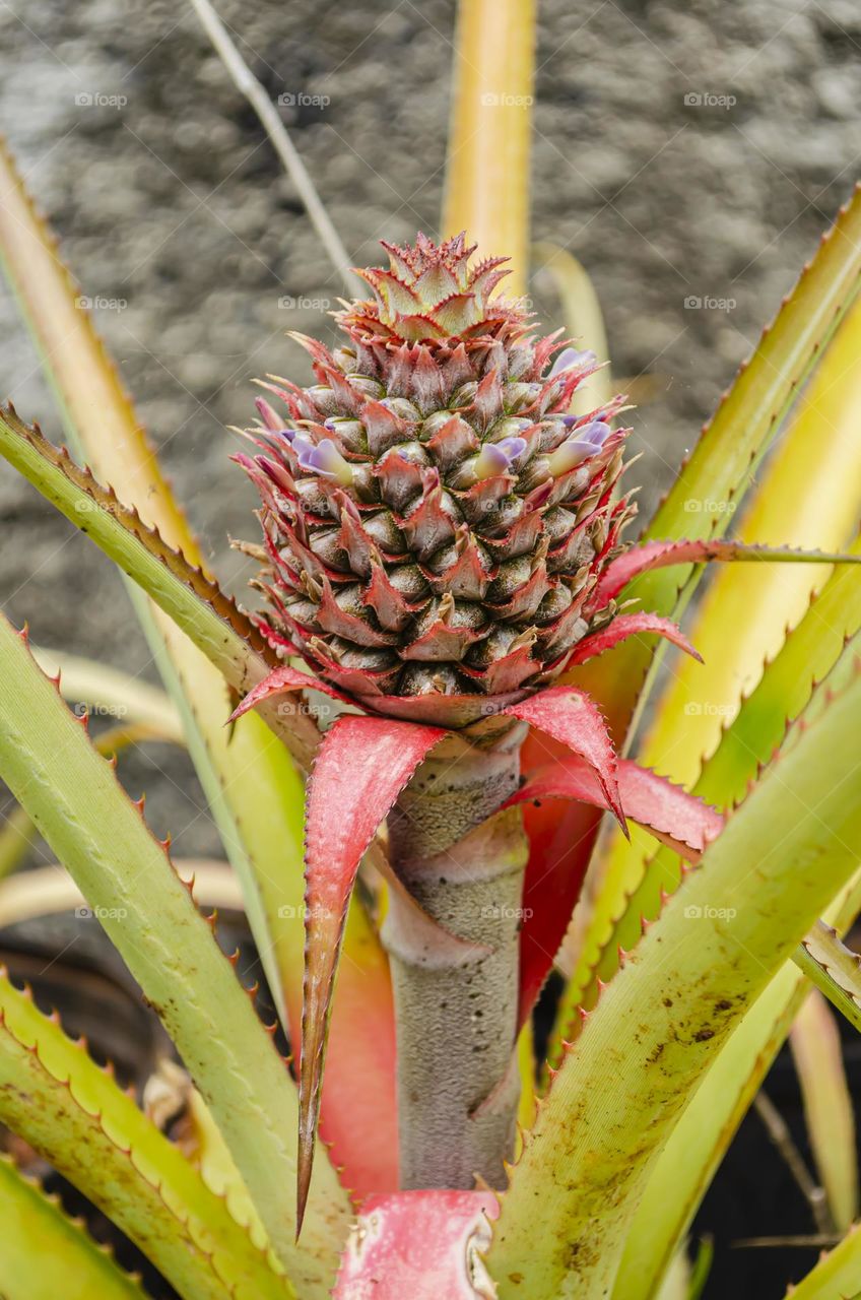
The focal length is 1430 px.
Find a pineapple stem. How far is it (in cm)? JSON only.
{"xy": [464, 984], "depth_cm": 37.6}
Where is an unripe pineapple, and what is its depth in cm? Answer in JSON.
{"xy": [438, 497], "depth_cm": 32.1}
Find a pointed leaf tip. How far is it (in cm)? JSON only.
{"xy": [577, 734], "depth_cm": 30.9}
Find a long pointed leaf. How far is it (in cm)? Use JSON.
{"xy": [634, 797], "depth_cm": 34.0}
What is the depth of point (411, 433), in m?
0.333
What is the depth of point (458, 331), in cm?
34.3
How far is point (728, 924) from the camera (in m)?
0.278
